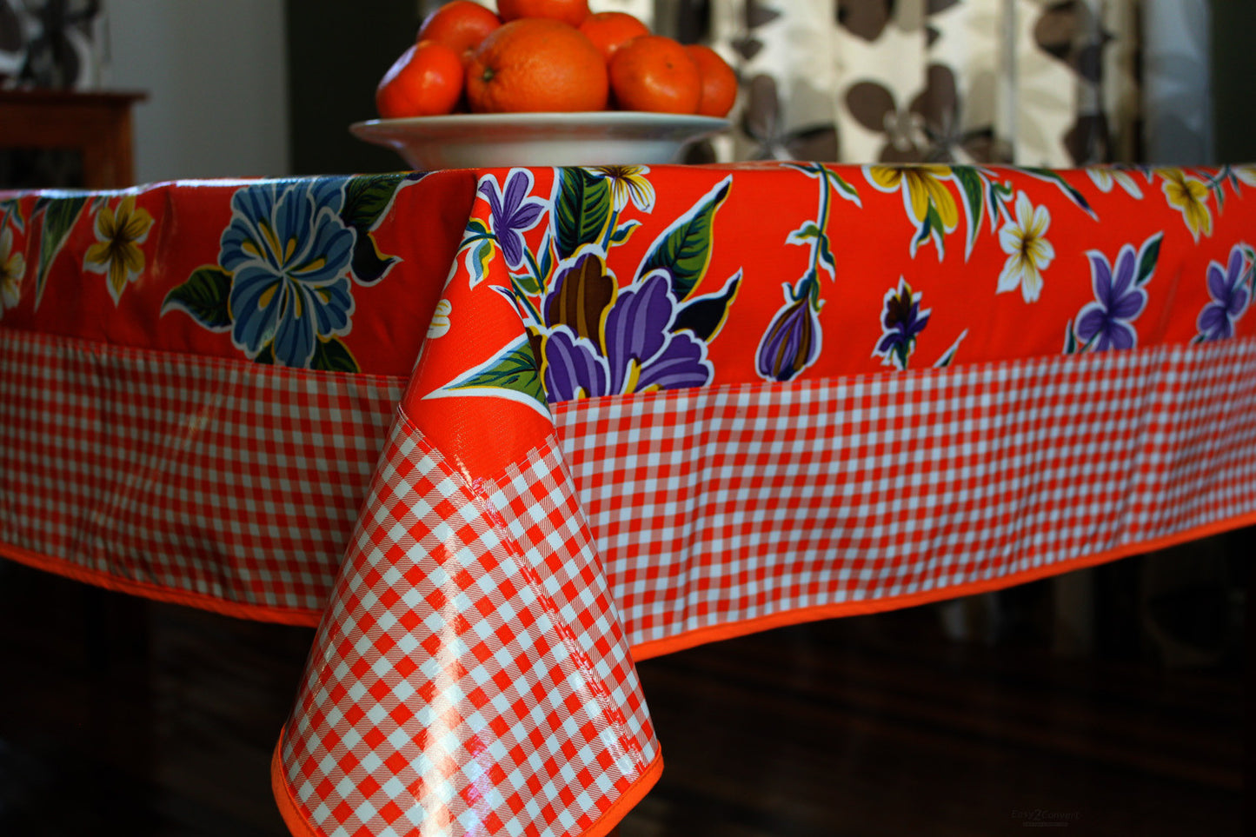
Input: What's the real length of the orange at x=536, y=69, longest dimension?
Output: 0.078 m
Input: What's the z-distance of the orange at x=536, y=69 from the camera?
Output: 1.038 m
